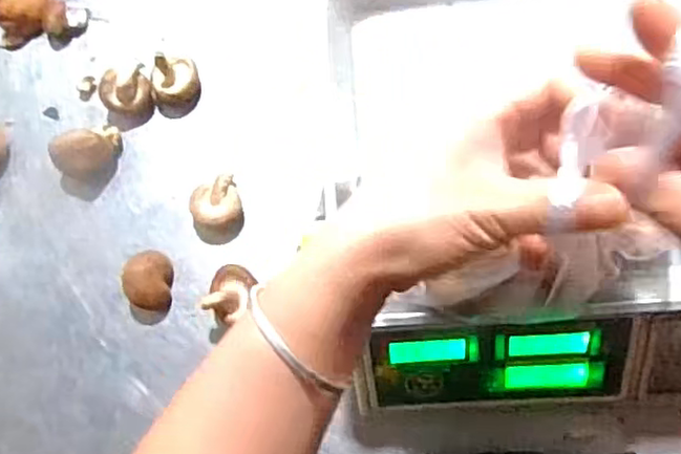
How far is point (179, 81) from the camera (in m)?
0.58
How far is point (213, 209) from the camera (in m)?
0.57
